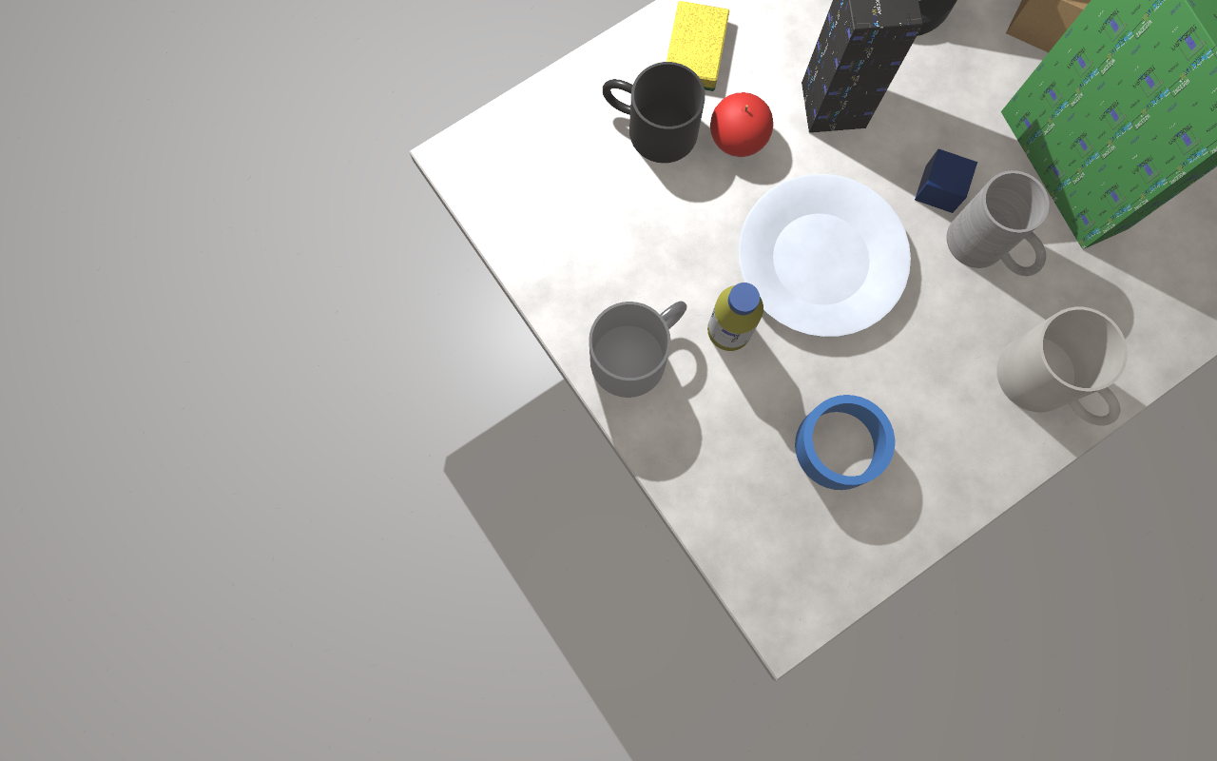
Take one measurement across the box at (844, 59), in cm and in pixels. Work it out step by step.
Real span ≈ 8.9 cm
Edge pixels: (815, 48), (892, 77)
Span in pixels = √((892 - 815)² + (77 - 48)²) = 82 px
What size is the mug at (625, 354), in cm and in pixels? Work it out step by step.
Real span ≈ 9.7 cm
Edge pixels: (612, 393), (643, 305)
Span in pixels = √((643 - 612)² + (393 - 305)²) = 93 px
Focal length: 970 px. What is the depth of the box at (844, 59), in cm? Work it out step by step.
Distance = focal length · real span / span in pixels = 970 · 8.9 / 82 = 105.3 cm
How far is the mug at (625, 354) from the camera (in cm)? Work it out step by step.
Distance = focal length · real span / span in pixels = 970 · 9.7 / 93 = 101.2 cm
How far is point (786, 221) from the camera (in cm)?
109.2
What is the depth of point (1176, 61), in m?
0.852
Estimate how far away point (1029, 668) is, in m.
1.572
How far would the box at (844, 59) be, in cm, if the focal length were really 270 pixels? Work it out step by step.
Distance = focal length · real span / span in pixels = 270 · 8.9 / 82 = 29.3 cm
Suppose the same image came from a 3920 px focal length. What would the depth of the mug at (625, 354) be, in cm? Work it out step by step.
Distance = focal length · real span / span in pixels = 3920 · 9.7 / 93 = 408.9 cm
